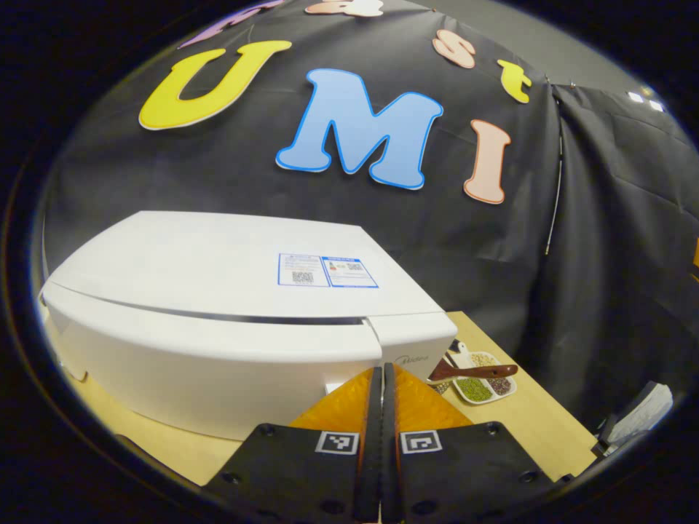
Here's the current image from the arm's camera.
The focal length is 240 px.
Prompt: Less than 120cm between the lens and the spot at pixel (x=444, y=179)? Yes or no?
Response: Yes

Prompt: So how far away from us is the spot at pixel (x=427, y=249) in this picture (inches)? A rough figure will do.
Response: Around 24in

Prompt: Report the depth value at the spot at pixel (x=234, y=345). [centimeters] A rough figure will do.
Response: Around 12cm

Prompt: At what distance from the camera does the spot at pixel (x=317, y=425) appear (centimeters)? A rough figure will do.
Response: Around 8cm

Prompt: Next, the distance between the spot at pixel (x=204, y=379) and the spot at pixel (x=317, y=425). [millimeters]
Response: Around 109mm

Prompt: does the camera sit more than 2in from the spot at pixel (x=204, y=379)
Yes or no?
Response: Yes

